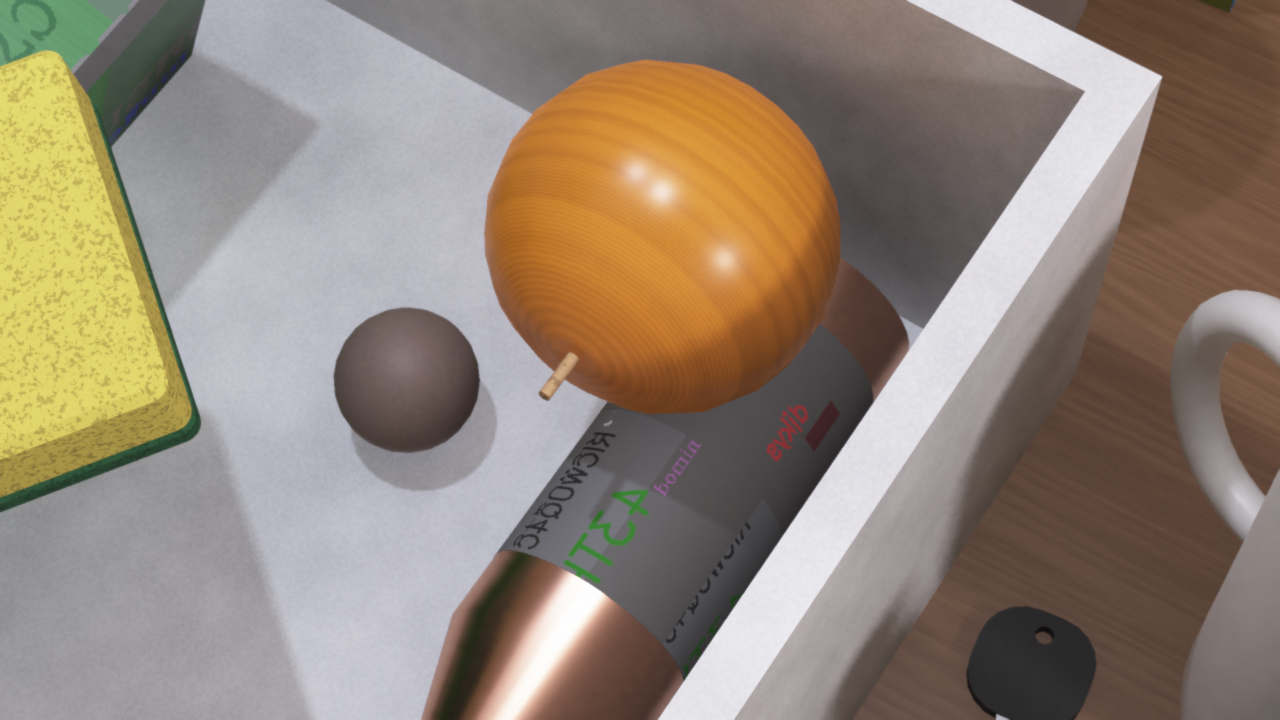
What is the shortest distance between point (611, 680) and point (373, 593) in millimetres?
76

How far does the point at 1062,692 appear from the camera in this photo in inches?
20.22

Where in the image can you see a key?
[1030,667]

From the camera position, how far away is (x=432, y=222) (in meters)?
0.571

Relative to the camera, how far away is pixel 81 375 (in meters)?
0.424

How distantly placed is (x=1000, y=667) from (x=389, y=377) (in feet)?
0.469

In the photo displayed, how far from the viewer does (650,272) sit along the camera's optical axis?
0.443 meters

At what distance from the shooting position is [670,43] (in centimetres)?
51.8

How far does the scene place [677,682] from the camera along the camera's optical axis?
489 millimetres

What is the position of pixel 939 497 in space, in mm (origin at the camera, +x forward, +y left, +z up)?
(465, -57, -26)

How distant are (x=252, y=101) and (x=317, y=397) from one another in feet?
0.269

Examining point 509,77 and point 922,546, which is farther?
point 509,77

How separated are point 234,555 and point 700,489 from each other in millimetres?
112

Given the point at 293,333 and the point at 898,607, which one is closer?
the point at 898,607

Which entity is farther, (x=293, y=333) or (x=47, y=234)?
(x=293, y=333)

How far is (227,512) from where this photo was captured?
1.766ft

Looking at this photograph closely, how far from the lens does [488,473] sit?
0.541m

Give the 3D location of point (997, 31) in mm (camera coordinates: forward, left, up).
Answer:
(450, -66, 60)
